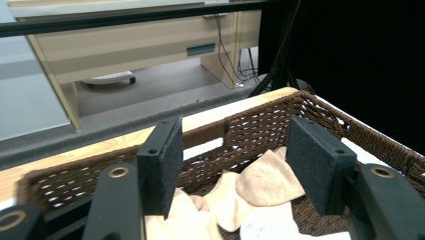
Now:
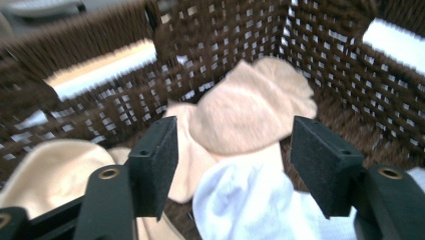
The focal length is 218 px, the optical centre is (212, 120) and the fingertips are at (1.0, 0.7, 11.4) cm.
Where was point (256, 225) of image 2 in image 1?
out of view
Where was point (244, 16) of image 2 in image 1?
[271, 125]
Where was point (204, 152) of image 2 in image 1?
[245, 203]
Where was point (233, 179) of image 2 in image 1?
[261, 219]
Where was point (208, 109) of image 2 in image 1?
[248, 177]
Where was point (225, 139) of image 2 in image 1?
[257, 196]
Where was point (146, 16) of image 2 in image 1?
[223, 127]
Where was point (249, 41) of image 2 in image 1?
[273, 137]
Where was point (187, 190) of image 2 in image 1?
[235, 225]
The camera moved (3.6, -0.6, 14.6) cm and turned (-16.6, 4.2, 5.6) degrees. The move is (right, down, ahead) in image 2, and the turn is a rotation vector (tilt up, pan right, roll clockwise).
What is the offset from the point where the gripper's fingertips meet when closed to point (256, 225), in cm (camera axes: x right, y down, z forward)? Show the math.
Same point in image 1: out of view, so can't triangulate
Estimated depth ≈ 13.9 cm
Right of the camera = (x - centre x) * depth / focal length = (256 - 212) * 13.9 / 218 = 2.8 cm
Down from the camera = (y - centre y) * depth / focal length = (225 - 120) * 13.9 / 218 = 6.7 cm
Offset = (right, down, depth) - fingertips = (2.8, 6.7, 13.9) - (1.0, 0.7, 11.4) = (1.8, 6.0, 2.5) cm
Would the fingertips close on that exact spot? no
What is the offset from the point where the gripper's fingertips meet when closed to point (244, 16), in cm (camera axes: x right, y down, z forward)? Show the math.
Same point in image 1: (271, 125)
Lens distortion: small
With the camera's turn undone = (271, 125) rotated by (16.6, -4.2, -5.6) degrees = (253, 56)
Disparity in y = 56 - 16 = 40 px
Pixels from centre = 56 - 120 = -64 px
Depth = (focal length * move down - pixels from centre * move ahead) / disparity = (218 * (-0.6) - (-64) * 14.6) / 40 = (-130.8 - (-934.4)) / 40 = 803.6 / 40 = 20.1 cm
Right of the camera = (x - centre x) * depth / focal length = (244 - 212) * 20.1 / 218 = 3.0 cm
Down from the camera = (y - centre y) * depth / focal length = (16 - 120) * 20.1 / 218 = -9.6 cm
Offset = (right, down, depth) - fingertips = (3.0, -9.6, 20.1) - (1.0, 0.7, 11.4) = (2.0, -10.3, 8.7) cm
Would the fingertips close on that exact spot? no
